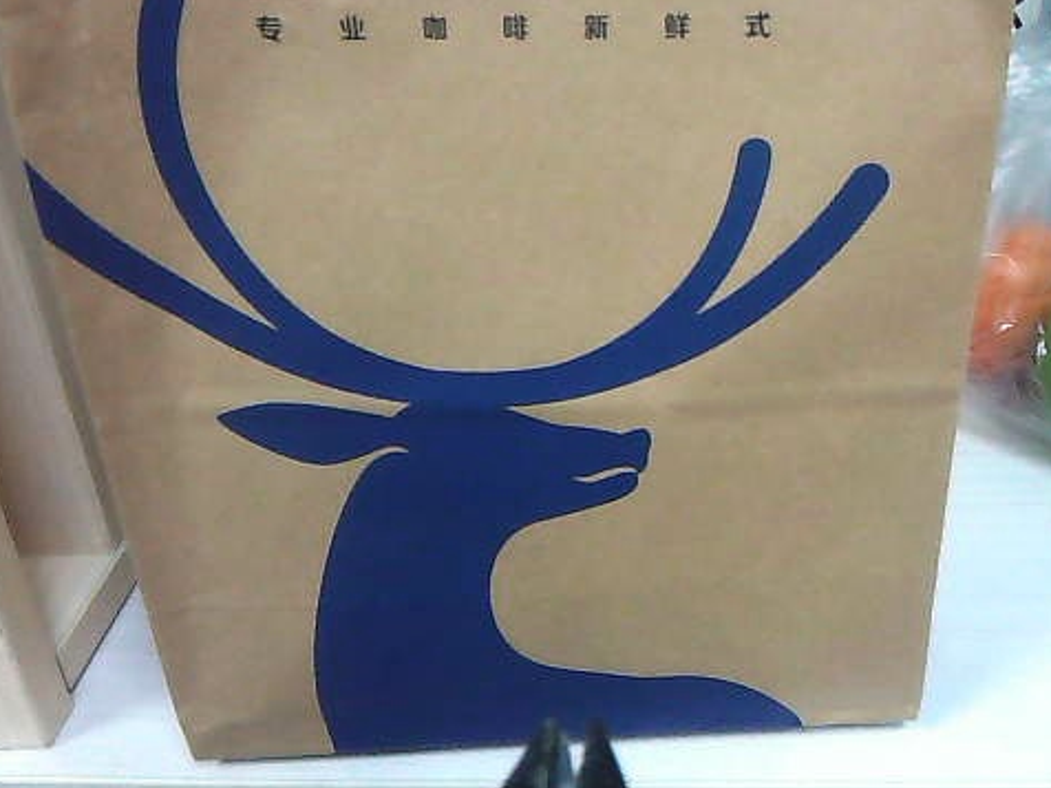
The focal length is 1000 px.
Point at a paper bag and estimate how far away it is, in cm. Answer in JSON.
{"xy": [502, 261], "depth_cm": 22.6}
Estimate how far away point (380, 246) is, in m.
0.223
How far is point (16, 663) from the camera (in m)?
0.284
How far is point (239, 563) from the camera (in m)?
0.259
